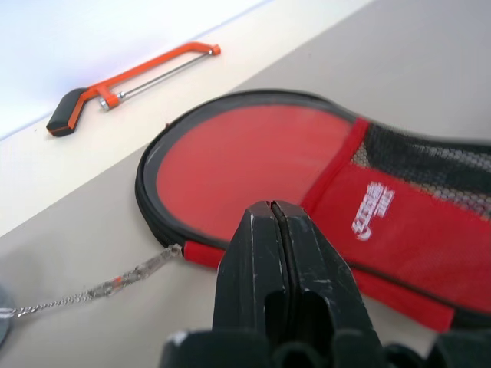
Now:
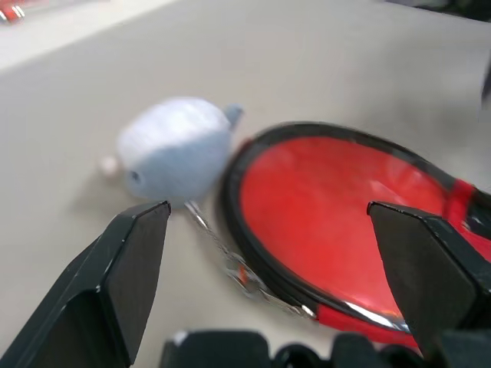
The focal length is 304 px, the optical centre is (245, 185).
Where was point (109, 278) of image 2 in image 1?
on the gripper
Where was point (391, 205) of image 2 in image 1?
on the gripper
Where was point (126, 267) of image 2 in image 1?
on the gripper
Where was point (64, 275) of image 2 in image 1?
on the gripper
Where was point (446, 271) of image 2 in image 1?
on the gripper
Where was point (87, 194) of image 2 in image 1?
out of view
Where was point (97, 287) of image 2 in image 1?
on the gripper
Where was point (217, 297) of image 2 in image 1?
out of view
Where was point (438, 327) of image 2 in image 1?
on the gripper
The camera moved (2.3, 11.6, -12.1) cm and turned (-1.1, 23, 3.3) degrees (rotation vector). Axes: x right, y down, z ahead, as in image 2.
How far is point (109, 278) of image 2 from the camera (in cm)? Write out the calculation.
Same point in image 1: it moves with the camera, so can't triangulate
Depth ≈ 6.1 cm
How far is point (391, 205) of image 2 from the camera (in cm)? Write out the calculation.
Same point in image 1: it moves with the camera, so can't triangulate
Depth ≈ 9.7 cm
